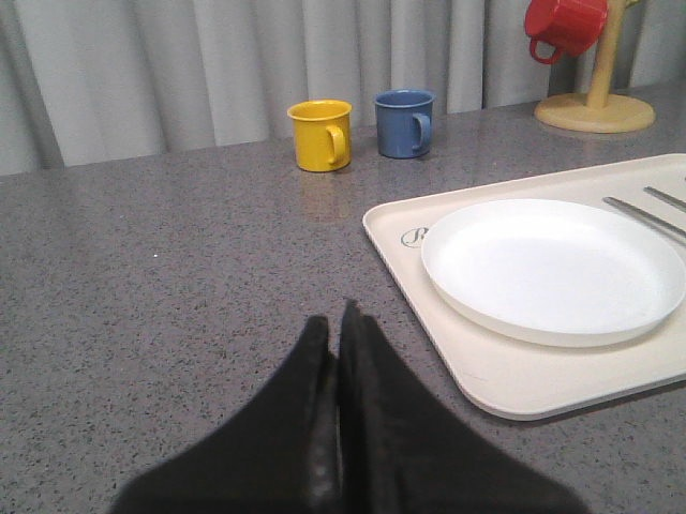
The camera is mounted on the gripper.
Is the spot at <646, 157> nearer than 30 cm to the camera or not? nope
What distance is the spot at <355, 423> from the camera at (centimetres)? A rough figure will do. 9
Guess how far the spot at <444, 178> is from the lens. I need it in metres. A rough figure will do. 0.60
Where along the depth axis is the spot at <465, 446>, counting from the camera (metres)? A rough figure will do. 0.07
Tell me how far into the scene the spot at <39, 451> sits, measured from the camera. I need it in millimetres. 299
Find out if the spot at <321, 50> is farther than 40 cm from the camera yep
